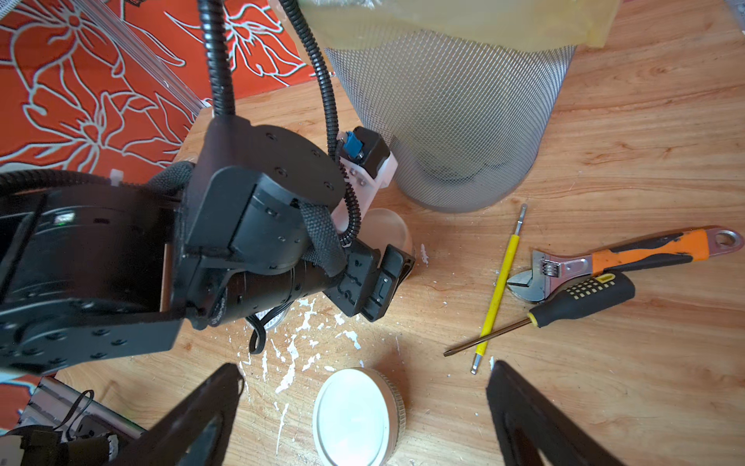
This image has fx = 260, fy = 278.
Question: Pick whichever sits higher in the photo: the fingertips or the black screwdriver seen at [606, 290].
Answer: The black screwdriver seen at [606, 290]

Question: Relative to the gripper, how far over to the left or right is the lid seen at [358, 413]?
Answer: Left: 7 mm

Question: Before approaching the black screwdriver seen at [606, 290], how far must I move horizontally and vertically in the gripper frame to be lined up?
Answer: Right: 237 mm; down: 78 mm

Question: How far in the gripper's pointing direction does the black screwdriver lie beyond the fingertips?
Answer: Approximately 143 mm

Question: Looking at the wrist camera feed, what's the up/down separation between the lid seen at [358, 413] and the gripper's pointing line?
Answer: Down: 164 mm

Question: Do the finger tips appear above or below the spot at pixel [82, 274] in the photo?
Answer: Below

